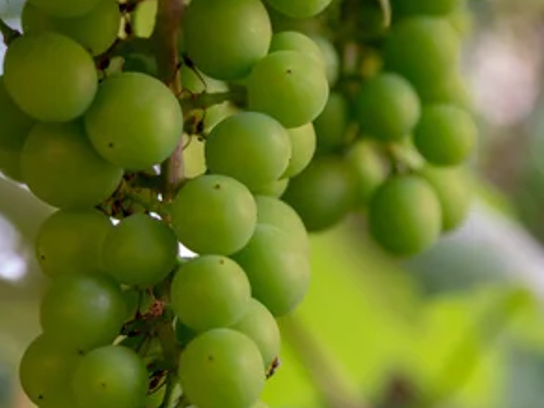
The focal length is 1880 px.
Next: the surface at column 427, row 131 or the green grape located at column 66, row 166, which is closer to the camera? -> The green grape located at column 66, row 166.
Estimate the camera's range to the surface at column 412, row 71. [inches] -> 12.9 inches.
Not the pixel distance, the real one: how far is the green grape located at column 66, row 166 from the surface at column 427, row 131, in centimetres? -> 9.0 centimetres.
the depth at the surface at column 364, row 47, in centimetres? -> 33.4 centimetres.
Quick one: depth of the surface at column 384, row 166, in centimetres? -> 33.9 centimetres.
